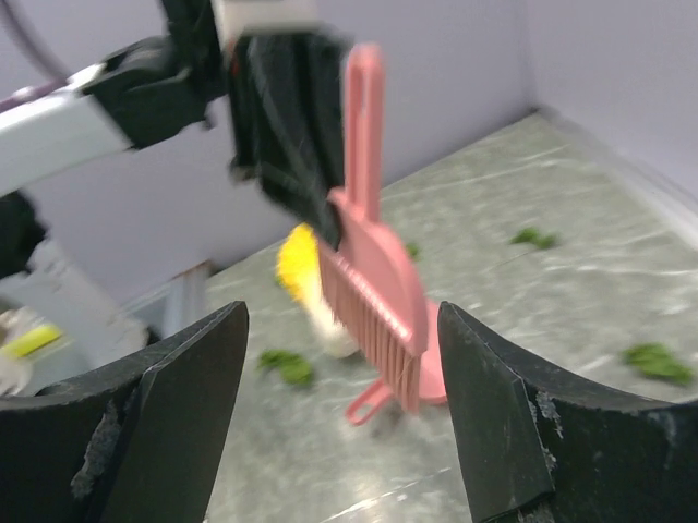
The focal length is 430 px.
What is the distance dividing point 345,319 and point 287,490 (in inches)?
13.65

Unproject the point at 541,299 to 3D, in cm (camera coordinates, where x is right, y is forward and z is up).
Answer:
(24.2, 56.2, -5.2)

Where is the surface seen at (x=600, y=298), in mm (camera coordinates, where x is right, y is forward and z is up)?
(304, 532, -48)

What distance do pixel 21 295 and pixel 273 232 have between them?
488 millimetres

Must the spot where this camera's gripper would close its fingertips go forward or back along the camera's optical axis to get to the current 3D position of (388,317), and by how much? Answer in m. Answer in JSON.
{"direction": "forward", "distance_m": 0.085}

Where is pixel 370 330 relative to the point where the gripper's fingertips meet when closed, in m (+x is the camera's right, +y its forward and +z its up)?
(0.014, 0.118, -0.026)

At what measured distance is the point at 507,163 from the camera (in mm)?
745

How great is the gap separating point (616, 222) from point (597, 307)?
5.60 inches

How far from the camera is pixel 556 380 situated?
81 mm

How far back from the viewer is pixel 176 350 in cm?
9.9

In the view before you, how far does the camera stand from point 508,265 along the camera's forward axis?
614 mm

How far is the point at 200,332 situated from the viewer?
0.363ft

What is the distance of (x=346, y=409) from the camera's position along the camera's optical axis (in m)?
0.570

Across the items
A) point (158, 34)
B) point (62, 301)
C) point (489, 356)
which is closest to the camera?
point (489, 356)

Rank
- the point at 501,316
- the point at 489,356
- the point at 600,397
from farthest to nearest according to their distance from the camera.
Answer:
the point at 501,316, the point at 489,356, the point at 600,397

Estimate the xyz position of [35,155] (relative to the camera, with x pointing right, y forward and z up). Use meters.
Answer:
(-0.256, 0.338, 0.083)

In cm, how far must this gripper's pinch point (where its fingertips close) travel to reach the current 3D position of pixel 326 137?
13.7

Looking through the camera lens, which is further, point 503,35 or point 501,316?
point 503,35

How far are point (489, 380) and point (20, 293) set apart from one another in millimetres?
532

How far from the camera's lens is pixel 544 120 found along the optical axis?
30.77 inches

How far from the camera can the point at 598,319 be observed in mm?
515

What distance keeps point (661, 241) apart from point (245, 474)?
24.52 inches

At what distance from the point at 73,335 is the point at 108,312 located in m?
0.045

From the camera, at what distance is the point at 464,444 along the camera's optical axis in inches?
4.44

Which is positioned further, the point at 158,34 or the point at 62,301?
the point at 158,34

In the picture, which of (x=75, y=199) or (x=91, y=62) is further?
(x=75, y=199)

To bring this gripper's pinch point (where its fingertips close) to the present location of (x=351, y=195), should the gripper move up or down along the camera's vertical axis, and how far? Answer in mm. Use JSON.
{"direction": "up", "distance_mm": 53}
